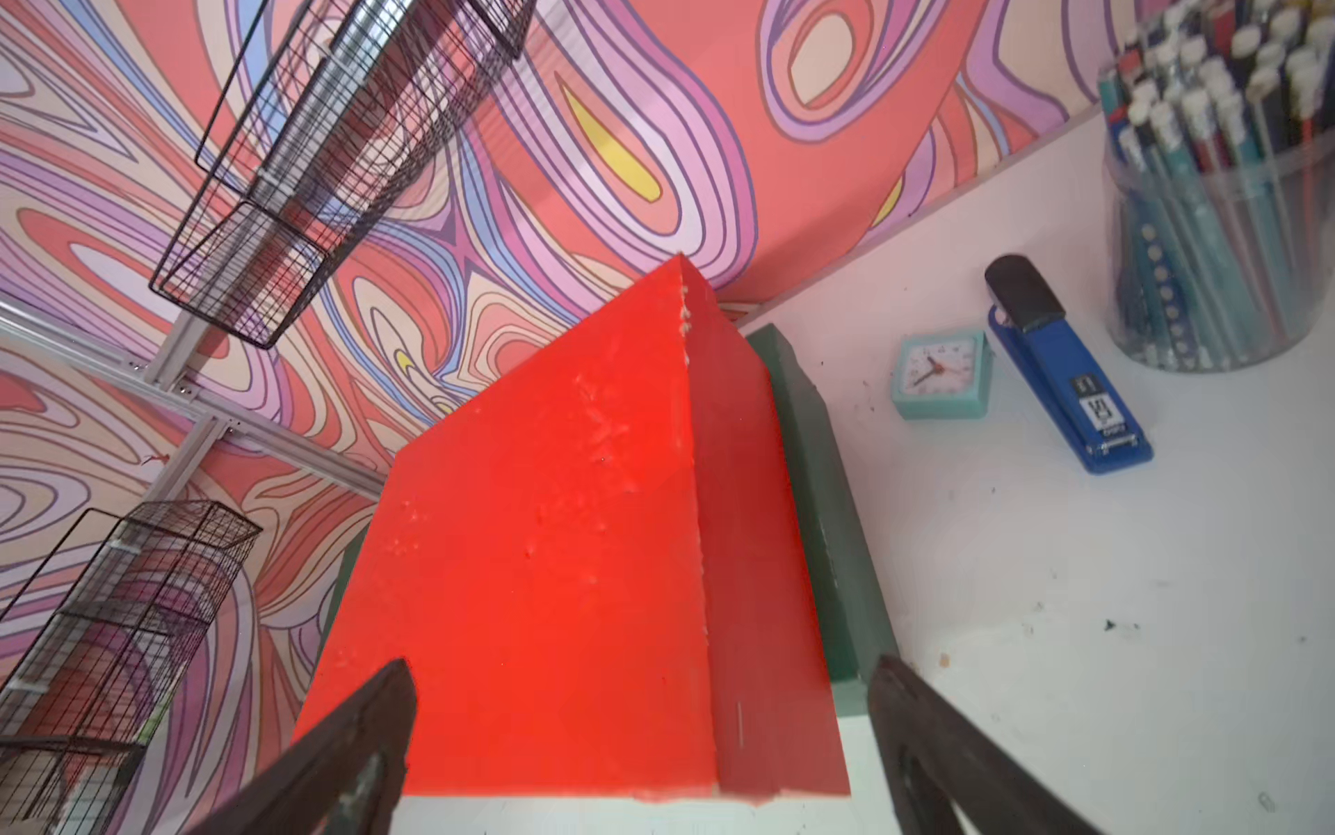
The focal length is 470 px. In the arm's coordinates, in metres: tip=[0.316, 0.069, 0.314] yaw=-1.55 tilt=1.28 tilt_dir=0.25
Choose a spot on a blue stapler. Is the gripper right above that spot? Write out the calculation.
Blue stapler: pixel (1062, 369)
Going straight down, the gripper lands at: (962, 812)
Gap right in the image ≈ 0.153 m
Gap up in the image ≈ 0.206 m
Image right, in the arm's axes = (cos(yaw), sin(yaw)) = (cos(-1.55), sin(-1.55)) = (0.021, -1.000)
Image up, in the arm's axes = (-sin(yaw), cos(yaw)) = (1.000, 0.021)
Move = gap right · image right + gap up · image up = 0.153 · (0.021, -1.000) + 0.206 · (1.000, 0.021) = (0.209, -0.149) m
Goal = tip + move = (0.316, 0.069) + (0.209, -0.149) = (0.525, -0.080) m
Length of the move = √(0.209² + (-0.149)²) = 0.257 m
Lined up (within 0.02 m)? 0.257 ≥ 0.02, so no
